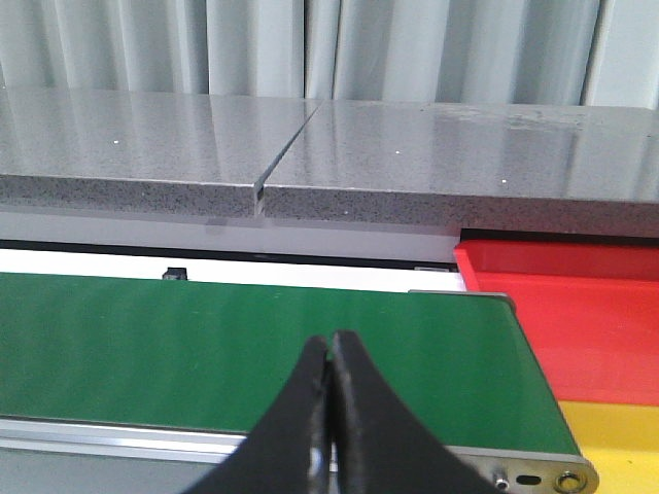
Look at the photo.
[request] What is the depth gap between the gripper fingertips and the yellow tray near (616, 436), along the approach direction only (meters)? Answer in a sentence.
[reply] Along the gripper's pointing direction, the yellow tray near (616, 436) lies ahead of the fingertips by 0.17 m.
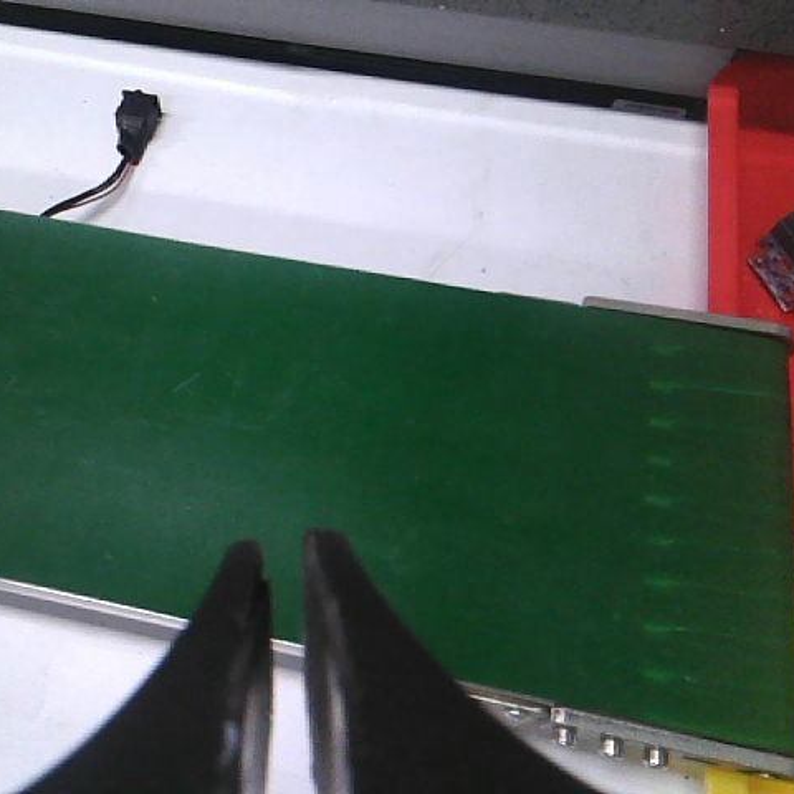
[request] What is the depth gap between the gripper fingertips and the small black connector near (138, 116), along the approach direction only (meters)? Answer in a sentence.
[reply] Along the gripper's pointing direction, the small black connector near (138, 116) lies ahead of the fingertips by 0.37 m.
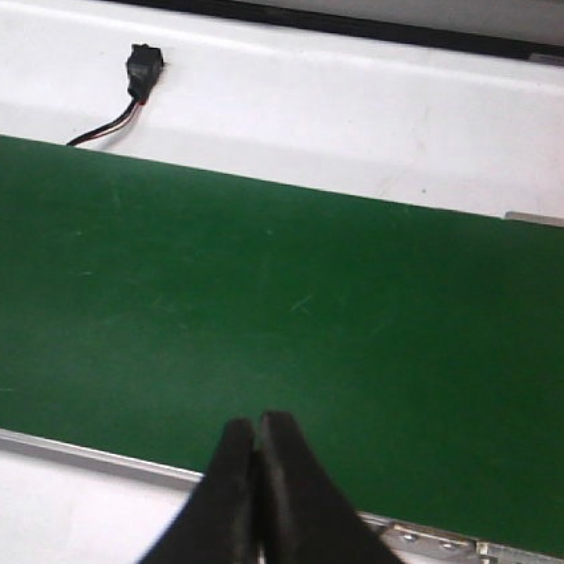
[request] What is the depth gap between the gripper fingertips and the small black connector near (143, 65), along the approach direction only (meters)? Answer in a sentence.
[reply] Along the gripper's pointing direction, the small black connector near (143, 65) lies ahead of the fingertips by 0.37 m.
